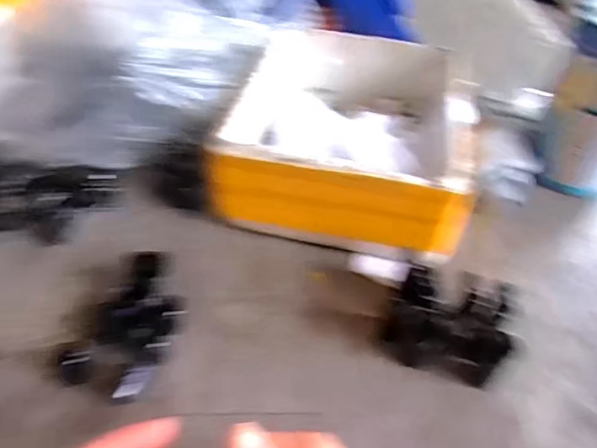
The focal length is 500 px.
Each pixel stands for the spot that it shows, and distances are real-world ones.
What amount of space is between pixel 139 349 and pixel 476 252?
331 mm

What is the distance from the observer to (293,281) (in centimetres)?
47.9

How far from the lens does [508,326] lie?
423mm

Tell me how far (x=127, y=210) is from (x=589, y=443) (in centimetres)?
45.9

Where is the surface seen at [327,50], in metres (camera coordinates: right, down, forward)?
(0.035, -0.213, 0.611)

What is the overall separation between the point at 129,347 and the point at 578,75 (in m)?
0.538

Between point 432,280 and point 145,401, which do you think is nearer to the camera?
point 145,401

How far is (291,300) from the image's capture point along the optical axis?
0.464 meters

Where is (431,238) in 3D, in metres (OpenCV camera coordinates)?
(0.123, 0.014, 0.459)

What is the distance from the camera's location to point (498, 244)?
50.1cm

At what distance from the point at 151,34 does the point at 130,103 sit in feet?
0.237

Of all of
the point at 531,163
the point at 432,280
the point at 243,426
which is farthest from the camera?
the point at 531,163

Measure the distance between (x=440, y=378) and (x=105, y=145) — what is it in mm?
388

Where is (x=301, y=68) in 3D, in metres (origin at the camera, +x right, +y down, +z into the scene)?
(0.003, -0.192, 0.614)

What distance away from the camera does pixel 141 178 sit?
1.766 feet

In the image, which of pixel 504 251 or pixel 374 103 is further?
pixel 374 103

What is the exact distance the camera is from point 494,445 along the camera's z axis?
0.367m

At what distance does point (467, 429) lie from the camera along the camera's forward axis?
1.220 ft

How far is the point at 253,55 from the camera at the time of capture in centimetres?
56.0

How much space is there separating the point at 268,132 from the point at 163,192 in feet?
0.428

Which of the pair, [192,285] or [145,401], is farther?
[192,285]

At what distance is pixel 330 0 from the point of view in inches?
28.42

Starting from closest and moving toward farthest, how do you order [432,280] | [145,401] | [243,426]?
1. [243,426]
2. [145,401]
3. [432,280]
